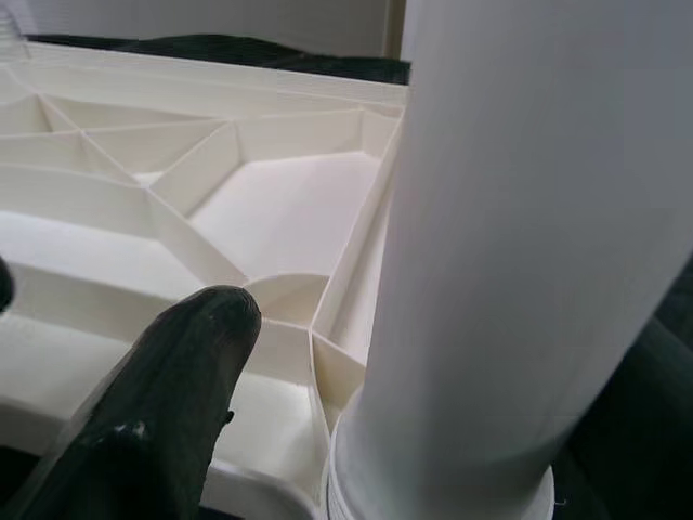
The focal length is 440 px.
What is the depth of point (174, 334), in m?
0.070
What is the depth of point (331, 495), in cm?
8.1
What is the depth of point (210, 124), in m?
0.305
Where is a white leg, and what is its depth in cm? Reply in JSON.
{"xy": [519, 248], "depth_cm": 4.9}
